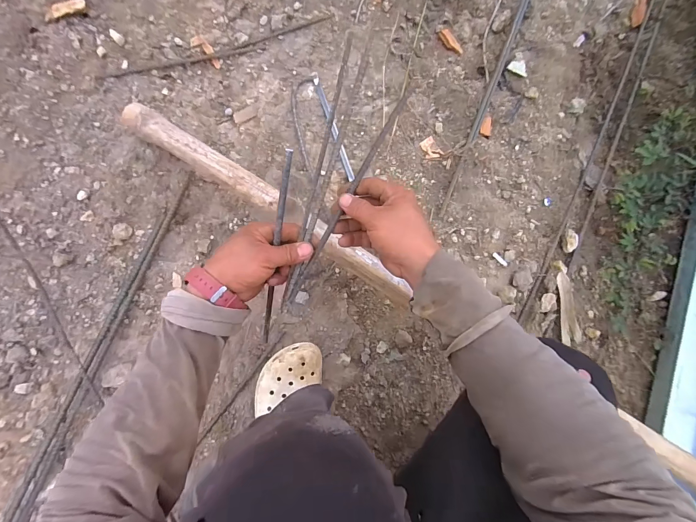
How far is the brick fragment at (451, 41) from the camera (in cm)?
80.7
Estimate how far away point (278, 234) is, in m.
0.40
